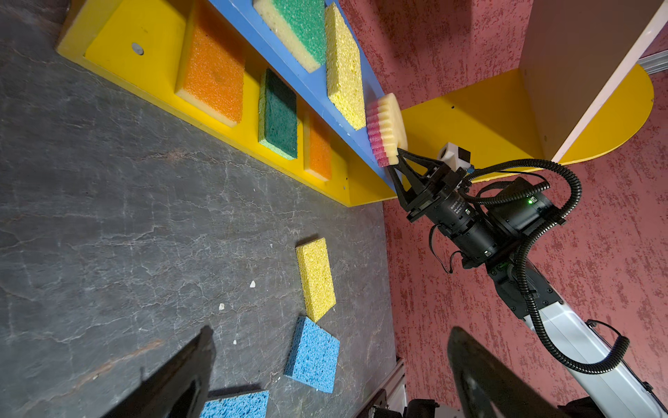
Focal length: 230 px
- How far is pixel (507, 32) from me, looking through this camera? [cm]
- 53.6 centimetres
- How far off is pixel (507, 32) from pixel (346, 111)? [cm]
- 53.2 centimetres
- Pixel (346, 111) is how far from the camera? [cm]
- 28.3 centimetres
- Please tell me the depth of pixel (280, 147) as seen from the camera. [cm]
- 35.7 centimetres
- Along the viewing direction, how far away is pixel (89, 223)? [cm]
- 18.3 centimetres
